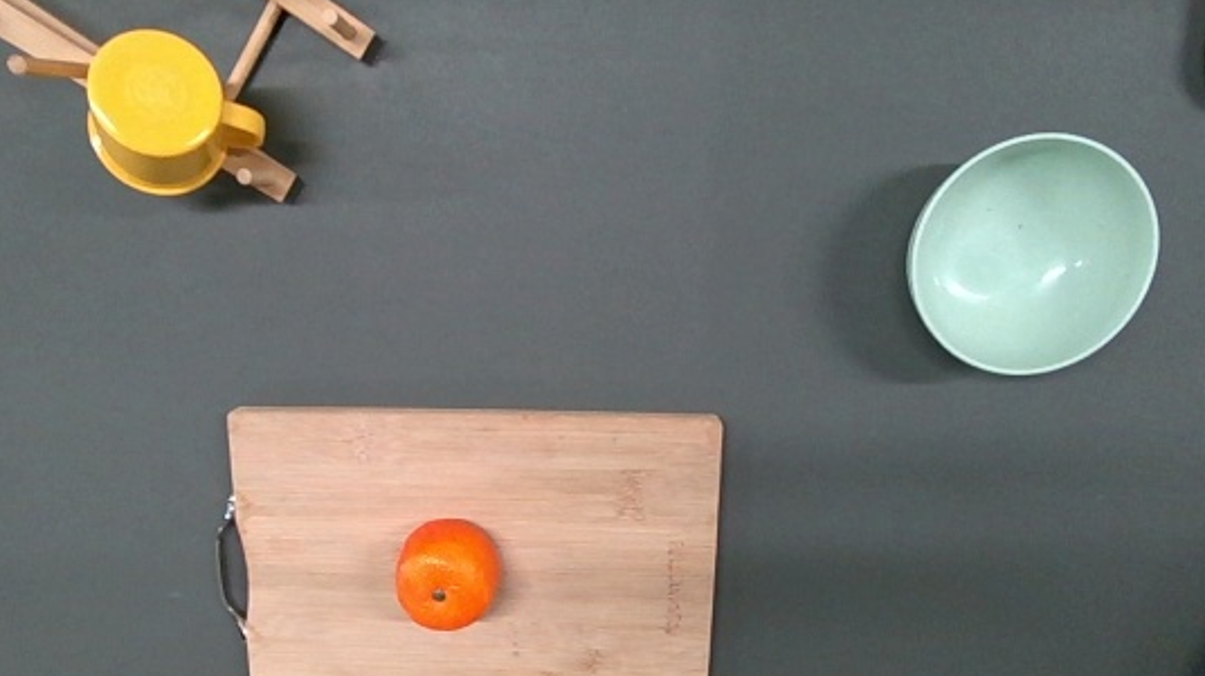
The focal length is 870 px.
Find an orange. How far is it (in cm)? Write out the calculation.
Pixel: (446, 571)
Endpoints: (448, 519), (448, 629)
Span in the image = 629 - 519 = 110 px
True span ≈ 7.0 cm
Distance = focal length · true span / span in the image = 870 · 7.0 / 110 = 55.4 cm
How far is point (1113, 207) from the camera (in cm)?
49.0
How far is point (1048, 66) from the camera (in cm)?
51.3
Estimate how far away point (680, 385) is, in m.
0.574
